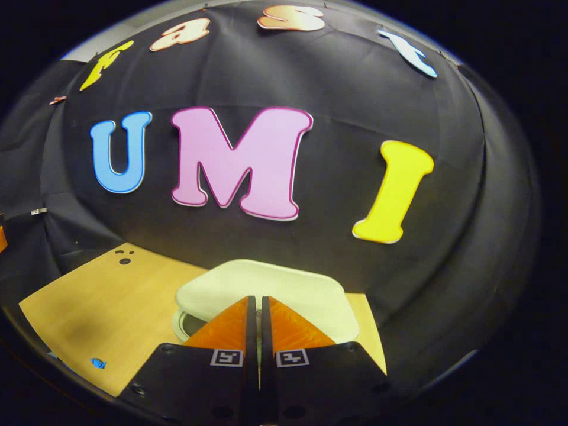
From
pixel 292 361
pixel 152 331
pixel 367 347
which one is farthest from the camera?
pixel 367 347

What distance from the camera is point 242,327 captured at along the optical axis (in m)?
0.088

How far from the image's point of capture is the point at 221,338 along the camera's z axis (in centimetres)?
7.4

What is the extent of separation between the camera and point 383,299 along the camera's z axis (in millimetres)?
589

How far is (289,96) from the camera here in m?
0.344

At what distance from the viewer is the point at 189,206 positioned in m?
0.477

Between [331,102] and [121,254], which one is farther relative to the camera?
[121,254]

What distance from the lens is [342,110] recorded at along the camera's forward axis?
1.135 feet

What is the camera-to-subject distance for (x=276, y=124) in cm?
37.0

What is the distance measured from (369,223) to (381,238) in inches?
2.75

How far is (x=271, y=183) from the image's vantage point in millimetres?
428

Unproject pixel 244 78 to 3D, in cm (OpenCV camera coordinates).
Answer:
(-7.5, -35.9, 32.9)

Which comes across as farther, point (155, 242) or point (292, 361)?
point (155, 242)

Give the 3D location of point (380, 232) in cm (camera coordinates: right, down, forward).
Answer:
(26.4, 5.7, 46.3)

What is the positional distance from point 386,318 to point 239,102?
3.341 ft

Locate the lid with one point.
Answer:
(281,287)

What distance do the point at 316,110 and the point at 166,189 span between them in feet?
1.488

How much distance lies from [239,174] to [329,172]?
207 millimetres
